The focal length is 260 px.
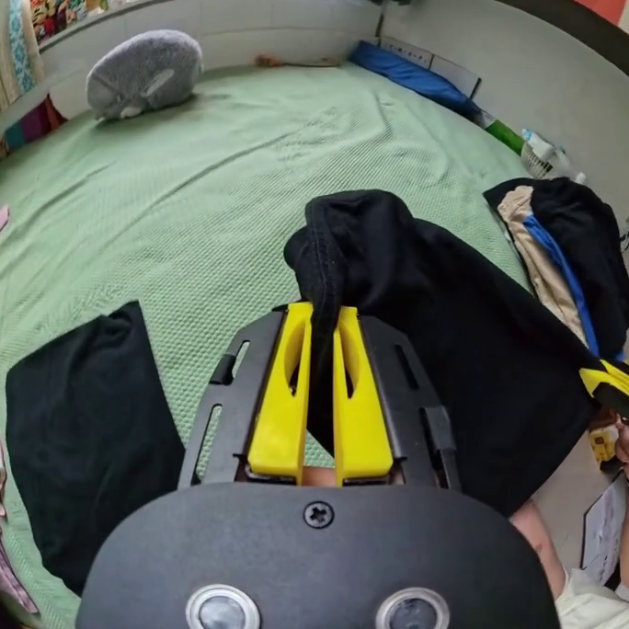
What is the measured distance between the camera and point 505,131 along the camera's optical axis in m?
0.89

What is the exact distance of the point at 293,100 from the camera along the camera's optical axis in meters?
0.75

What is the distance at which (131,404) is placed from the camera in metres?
0.28

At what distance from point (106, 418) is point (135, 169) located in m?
0.59

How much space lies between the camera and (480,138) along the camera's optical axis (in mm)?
796

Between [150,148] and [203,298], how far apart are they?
22.74 inches

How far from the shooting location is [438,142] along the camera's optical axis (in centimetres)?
68.4

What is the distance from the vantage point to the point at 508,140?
0.89 metres

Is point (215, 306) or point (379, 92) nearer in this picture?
point (215, 306)

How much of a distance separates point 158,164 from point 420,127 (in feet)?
2.77

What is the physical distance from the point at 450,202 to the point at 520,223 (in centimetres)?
17.2

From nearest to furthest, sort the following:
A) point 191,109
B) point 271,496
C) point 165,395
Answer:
1. point 271,496
2. point 165,395
3. point 191,109

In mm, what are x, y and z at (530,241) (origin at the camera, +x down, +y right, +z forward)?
(-156, 450, 413)

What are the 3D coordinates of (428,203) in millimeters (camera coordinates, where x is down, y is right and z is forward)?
(-249, 252, 513)

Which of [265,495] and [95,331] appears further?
[95,331]

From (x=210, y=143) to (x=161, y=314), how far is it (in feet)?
1.68

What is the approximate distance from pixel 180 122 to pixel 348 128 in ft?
1.80

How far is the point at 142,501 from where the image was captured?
0.23 metres

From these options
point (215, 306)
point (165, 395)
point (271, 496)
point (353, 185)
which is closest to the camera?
point (271, 496)

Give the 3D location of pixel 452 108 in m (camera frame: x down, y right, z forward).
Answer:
(-1.027, 0.673, 0.925)

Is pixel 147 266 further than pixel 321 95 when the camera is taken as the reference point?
No

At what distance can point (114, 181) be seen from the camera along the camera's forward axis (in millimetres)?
486

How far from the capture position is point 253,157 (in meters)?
0.55
